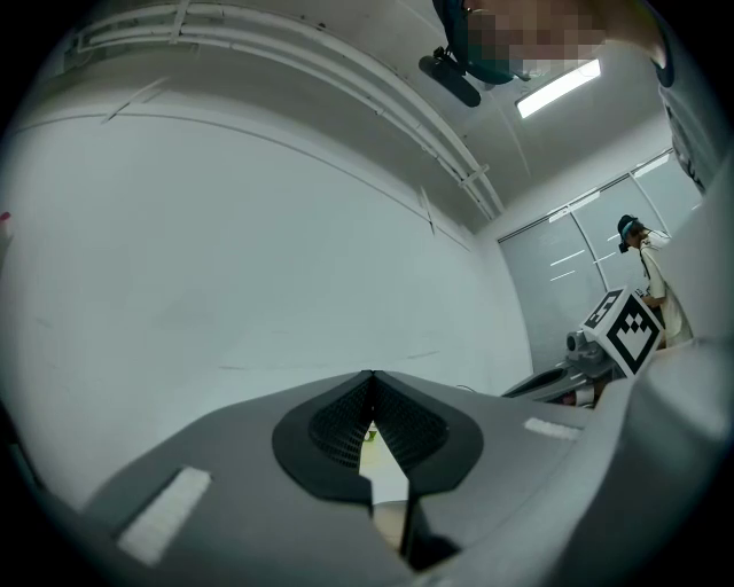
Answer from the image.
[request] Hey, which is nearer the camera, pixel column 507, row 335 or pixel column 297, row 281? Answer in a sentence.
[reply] Weighing pixel column 507, row 335 against pixel column 297, row 281 for camera distance, the nearer is pixel column 297, row 281.
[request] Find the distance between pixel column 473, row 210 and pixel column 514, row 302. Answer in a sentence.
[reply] The estimated distance from pixel column 514, row 302 to pixel column 473, row 210 is 153 cm.
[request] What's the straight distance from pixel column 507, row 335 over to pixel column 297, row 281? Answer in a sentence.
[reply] The actual distance between pixel column 507, row 335 and pixel column 297, row 281 is close to 232 cm.
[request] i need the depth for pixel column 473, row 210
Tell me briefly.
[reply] Pixel column 473, row 210 is at a depth of 234 cm.
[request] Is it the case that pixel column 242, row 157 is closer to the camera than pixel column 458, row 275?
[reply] Yep
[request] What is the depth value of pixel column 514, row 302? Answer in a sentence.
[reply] Relative to the camera, pixel column 514, row 302 sits at a depth of 174 cm.
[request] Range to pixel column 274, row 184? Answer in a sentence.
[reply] By my estimate, pixel column 274, row 184 is 62 cm from the camera.
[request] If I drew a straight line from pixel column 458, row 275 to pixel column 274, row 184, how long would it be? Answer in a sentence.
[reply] The real-world distance between pixel column 458, row 275 and pixel column 274, row 184 is approximately 145 cm.
